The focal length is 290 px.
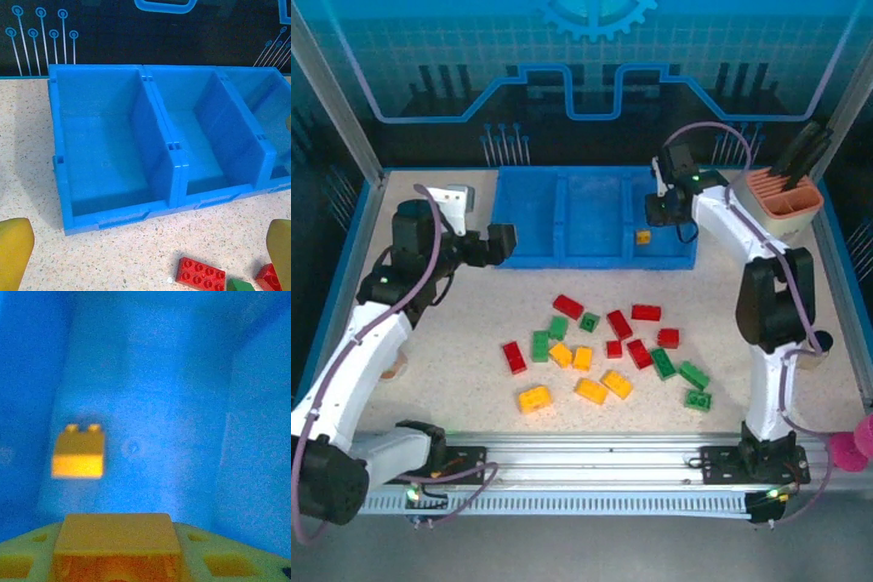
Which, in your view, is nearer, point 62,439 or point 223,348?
point 62,439

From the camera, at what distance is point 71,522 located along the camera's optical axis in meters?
0.079

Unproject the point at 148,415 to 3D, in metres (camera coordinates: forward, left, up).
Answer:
(0.216, -0.002, 0.015)

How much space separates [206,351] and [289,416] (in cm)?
9.5

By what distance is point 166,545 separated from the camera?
0.074m

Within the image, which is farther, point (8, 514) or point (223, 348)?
point (223, 348)

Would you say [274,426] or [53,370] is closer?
[274,426]

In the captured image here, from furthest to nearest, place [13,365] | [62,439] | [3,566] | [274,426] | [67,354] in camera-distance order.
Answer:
[67,354] > [62,439] > [274,426] > [13,365] > [3,566]

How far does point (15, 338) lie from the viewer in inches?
4.96

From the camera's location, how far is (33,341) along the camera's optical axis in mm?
148

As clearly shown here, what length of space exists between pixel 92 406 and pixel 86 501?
0.069 meters

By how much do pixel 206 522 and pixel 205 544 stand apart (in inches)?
5.73

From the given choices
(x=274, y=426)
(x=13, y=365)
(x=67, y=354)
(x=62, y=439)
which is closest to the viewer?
(x=13, y=365)

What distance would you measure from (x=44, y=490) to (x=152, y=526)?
147mm

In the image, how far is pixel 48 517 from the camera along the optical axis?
20.5 cm

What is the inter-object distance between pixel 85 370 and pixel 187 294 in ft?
0.293

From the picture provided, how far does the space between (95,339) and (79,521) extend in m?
0.170

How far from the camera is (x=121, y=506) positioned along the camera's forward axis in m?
0.211

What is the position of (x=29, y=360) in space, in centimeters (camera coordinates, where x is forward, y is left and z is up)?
(14.8, 6.2, 4.0)

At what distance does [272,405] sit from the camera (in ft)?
0.549

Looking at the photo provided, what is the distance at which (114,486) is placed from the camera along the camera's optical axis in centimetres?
21.1

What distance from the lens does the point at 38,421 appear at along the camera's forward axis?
0.583 ft

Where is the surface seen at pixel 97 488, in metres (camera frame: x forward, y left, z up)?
(0.210, 0.035, -0.038)
